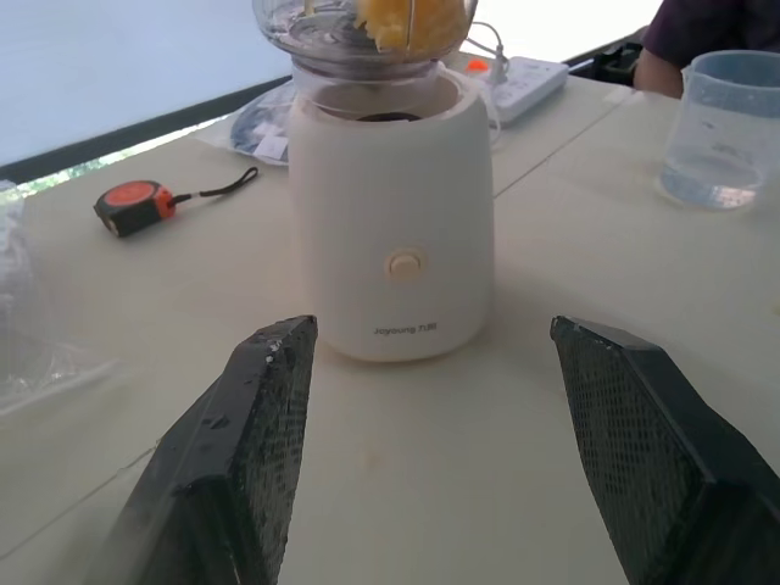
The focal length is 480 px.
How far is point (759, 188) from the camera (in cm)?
41.5
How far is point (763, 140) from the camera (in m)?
0.388
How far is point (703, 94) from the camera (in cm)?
38.7
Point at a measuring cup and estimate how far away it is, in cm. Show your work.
Location: (730, 128)
Edges: (718, 51), (718, 210)
Apparent size = 210 - 51 = 159 px
Real size ~ 13.3 cm
Depth = focal length * real size / apparent size = 480 * 13.3 / 159 = 40.2 cm
